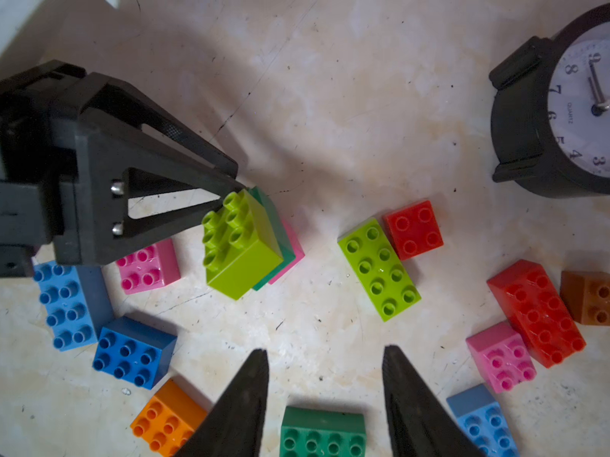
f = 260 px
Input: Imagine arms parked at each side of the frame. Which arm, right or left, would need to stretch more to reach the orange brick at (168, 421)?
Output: Right.
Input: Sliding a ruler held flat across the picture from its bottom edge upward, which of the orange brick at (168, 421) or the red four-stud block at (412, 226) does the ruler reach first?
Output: The orange brick.
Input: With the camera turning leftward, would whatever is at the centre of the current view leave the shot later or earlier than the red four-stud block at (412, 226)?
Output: Later.
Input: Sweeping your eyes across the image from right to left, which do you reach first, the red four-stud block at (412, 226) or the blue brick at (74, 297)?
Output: The red four-stud block.
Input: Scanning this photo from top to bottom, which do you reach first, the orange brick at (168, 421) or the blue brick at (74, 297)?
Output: The blue brick.
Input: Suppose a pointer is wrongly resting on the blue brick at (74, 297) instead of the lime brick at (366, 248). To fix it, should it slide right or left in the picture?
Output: Right.
